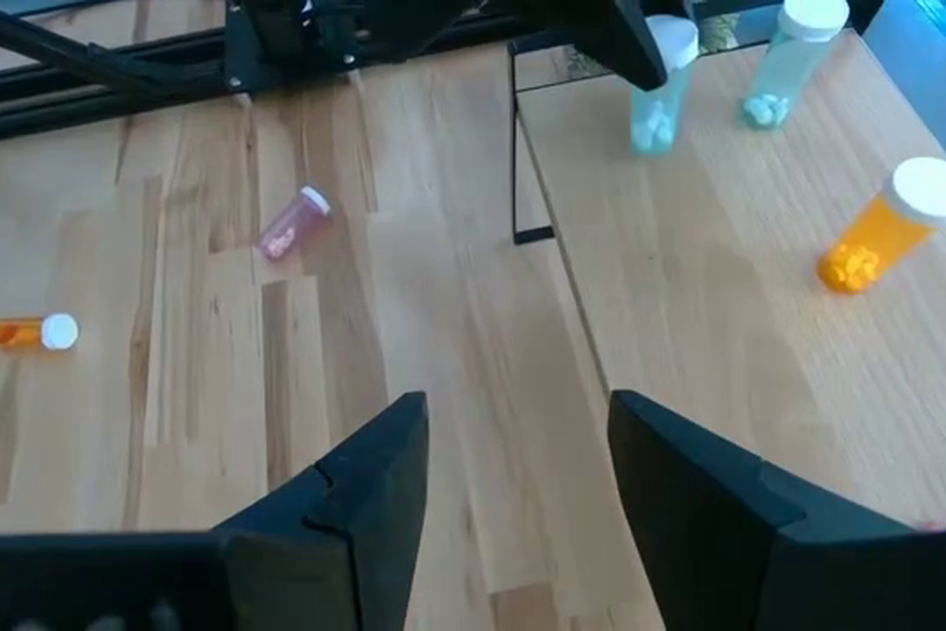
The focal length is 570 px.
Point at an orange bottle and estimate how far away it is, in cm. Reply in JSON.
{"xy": [927, 195], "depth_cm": 19.7}
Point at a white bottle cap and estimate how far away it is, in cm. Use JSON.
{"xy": [60, 325], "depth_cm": 42.3}
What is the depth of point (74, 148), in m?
0.52
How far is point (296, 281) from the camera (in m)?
0.45
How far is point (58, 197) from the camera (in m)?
0.50
